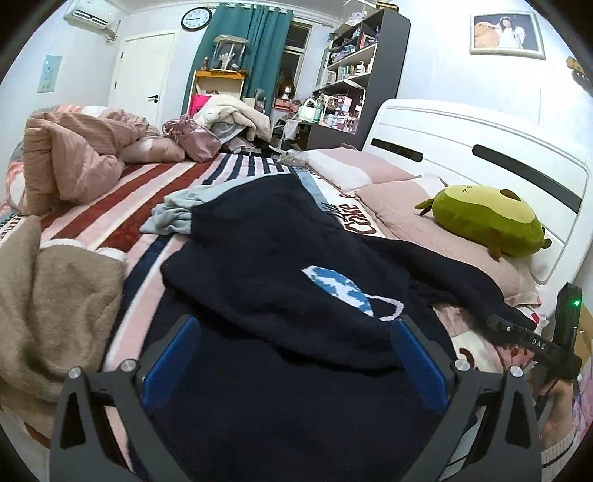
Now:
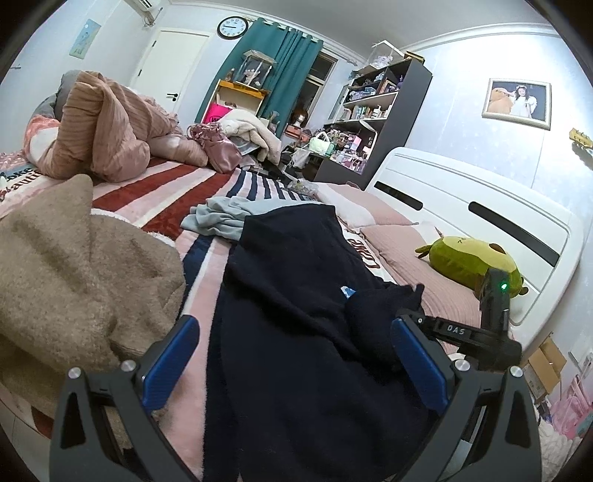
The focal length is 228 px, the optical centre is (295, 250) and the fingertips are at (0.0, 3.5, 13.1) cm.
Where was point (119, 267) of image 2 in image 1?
[58, 293]
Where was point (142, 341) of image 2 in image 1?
[73, 358]
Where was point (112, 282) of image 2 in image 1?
[50, 309]
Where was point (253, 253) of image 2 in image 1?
[203, 246]
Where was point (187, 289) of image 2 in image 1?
[127, 299]
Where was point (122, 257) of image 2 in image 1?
[61, 283]
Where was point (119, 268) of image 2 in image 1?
[57, 294]
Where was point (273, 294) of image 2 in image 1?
[210, 293]
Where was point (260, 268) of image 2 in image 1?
[205, 263]
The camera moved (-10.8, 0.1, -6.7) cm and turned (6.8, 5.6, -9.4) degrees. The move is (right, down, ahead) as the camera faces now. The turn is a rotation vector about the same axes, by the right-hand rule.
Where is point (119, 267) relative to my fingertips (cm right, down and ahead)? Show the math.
In image 1: (58, 293)
Lens distortion: too large to triangulate
Depth by eye ≈ 17.5 cm
Right of the camera ≈ -17.5 cm
Down from the camera ≈ 1.7 cm
Offset = (right, down, depth) - fingertips = (-17.5, 1.7, 17.5) - (0.0, 3.5, 13.1) = (-17.5, -1.8, 4.4) cm
Between the fingers? no
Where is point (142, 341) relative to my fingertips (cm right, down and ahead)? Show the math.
In image 1: (73, 358)
Lens distortion: too large to triangulate
Depth by eye ≈ 13.6 cm
Right of the camera ≈ -11.8 cm
Down from the camera ≈ 7.0 cm
Offset = (right, down, depth) - fingertips = (-11.8, 7.0, 13.6) - (0.0, 3.5, 13.1) = (-11.8, 3.5, 0.5) cm
Between the fingers? no
